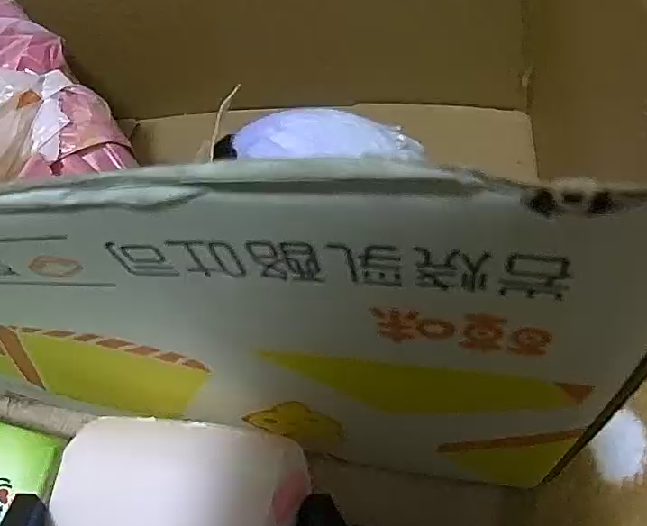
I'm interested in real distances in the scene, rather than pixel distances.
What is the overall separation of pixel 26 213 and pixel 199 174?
0.086ft

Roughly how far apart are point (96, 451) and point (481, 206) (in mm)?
88

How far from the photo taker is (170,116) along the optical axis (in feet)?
0.79

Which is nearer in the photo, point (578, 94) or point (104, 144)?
point (578, 94)

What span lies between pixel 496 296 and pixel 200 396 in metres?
0.08

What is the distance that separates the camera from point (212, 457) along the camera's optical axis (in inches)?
3.79

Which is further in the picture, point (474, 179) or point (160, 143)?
point (160, 143)

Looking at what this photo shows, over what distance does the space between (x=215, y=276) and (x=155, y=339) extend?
3.0cm

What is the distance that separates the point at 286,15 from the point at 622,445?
17.5 cm

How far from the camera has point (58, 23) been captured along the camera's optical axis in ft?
0.65

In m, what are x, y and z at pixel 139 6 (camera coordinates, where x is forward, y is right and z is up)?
(0.191, -0.063, 0.102)

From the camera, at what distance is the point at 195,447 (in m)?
0.10

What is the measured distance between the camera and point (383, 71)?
206 mm

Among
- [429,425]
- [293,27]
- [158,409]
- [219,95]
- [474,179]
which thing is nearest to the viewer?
[474,179]

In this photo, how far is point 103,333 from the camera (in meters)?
0.10

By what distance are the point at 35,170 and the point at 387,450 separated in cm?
12.6

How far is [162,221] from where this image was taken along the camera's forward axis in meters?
0.06

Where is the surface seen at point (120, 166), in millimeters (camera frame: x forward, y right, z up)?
(161, -60, 31)

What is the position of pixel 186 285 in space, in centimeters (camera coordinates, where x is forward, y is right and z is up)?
(7.4, -1.8, -0.3)

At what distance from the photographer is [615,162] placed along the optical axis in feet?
0.31

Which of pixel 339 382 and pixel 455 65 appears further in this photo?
pixel 455 65

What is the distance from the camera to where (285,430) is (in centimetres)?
12.7

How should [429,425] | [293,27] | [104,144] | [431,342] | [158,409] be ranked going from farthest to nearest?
1. [293,27]
2. [104,144]
3. [158,409]
4. [429,425]
5. [431,342]
